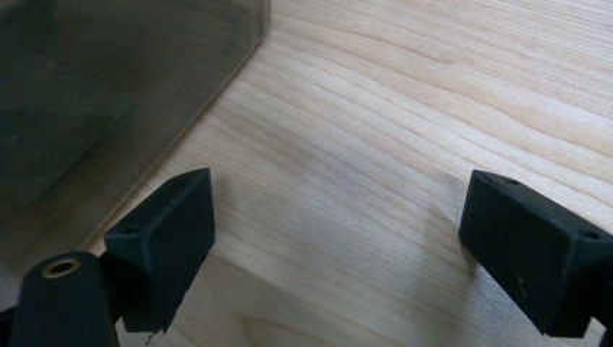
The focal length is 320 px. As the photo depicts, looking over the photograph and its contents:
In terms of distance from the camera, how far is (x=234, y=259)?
98 mm

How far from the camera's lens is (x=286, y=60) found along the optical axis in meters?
0.138

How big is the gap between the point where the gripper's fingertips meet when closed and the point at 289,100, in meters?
0.042

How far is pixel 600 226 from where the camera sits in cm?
10.2

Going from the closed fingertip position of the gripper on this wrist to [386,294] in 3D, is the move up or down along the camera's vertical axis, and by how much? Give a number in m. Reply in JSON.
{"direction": "down", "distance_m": 0.029}

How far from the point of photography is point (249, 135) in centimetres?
11.9

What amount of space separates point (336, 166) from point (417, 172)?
0.094 feet

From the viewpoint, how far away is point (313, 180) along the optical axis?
0.110 metres

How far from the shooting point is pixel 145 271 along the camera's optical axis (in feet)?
0.199

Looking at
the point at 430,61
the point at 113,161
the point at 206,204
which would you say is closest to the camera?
the point at 206,204

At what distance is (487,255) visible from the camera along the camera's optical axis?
3.08 inches

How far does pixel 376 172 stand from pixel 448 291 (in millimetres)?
44

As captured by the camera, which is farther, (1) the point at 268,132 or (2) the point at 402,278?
(1) the point at 268,132

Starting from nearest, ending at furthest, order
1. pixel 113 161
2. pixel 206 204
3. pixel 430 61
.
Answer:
pixel 206 204 → pixel 113 161 → pixel 430 61

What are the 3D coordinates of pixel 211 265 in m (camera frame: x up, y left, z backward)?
(-0.028, 0.029, -0.097)

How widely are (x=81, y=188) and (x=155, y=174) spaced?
0.080ft

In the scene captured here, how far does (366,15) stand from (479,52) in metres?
0.055

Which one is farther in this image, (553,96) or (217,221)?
(553,96)

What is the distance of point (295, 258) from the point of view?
9.8cm

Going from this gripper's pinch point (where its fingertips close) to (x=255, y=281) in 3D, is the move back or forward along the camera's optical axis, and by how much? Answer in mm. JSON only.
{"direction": "back", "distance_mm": 18}

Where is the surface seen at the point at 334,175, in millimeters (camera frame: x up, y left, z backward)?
(-1, -10, -111)

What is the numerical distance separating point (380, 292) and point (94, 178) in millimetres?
103

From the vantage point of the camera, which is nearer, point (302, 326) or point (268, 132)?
point (302, 326)

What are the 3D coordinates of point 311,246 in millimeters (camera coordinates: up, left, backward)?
(-23, -2, -99)

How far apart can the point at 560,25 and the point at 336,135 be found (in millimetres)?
125

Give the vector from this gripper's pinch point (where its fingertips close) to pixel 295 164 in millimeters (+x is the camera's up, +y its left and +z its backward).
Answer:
(10, 13, -1)

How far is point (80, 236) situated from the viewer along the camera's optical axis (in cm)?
10.0
